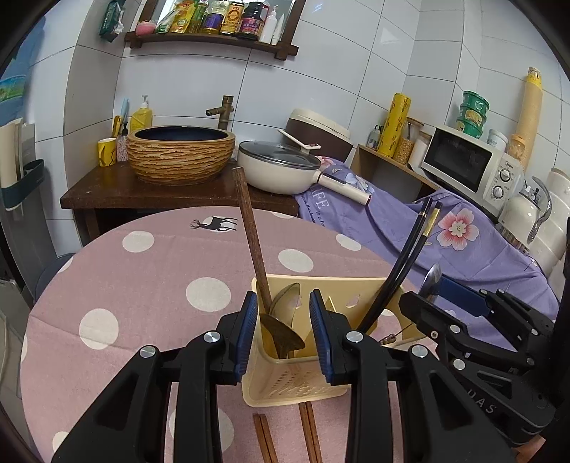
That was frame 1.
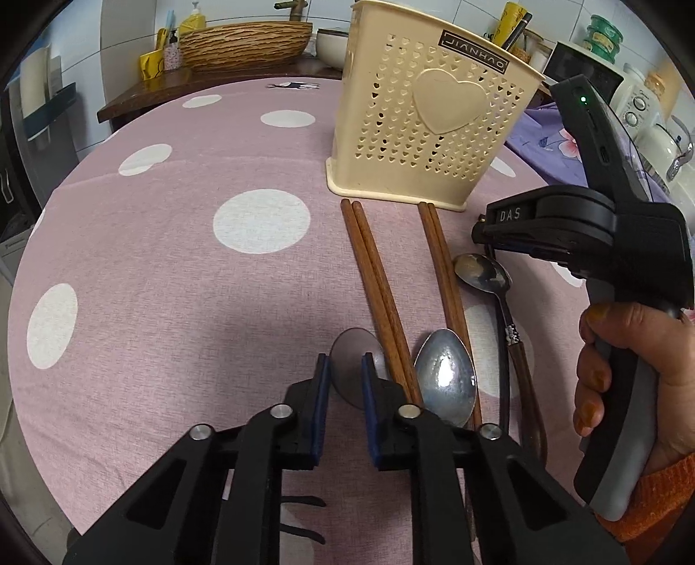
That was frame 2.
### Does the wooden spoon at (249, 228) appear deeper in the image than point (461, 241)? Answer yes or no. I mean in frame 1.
no

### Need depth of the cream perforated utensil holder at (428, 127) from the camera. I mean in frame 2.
15.5 centimeters

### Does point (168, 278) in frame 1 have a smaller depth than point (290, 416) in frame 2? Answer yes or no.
no

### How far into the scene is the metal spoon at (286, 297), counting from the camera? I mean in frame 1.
16.6 centimeters

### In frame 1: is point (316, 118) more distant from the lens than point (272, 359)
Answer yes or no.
yes

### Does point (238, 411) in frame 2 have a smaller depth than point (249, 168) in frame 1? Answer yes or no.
yes

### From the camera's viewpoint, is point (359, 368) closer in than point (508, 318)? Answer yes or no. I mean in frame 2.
yes

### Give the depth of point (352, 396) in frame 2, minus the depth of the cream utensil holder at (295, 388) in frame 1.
-3.9 centimeters

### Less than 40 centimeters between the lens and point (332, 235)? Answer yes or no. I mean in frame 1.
no

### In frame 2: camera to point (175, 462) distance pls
4.9 centimeters

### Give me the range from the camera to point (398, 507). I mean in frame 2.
9.5 centimeters

